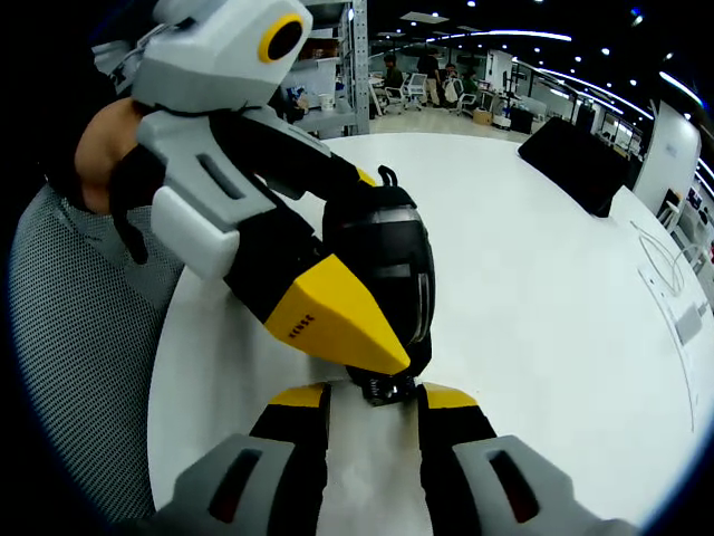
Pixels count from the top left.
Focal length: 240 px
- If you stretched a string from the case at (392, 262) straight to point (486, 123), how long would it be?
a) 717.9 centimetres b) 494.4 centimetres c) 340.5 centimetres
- b
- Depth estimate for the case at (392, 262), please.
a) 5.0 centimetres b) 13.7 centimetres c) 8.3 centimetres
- c
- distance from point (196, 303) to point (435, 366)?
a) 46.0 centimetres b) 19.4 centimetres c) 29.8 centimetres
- b
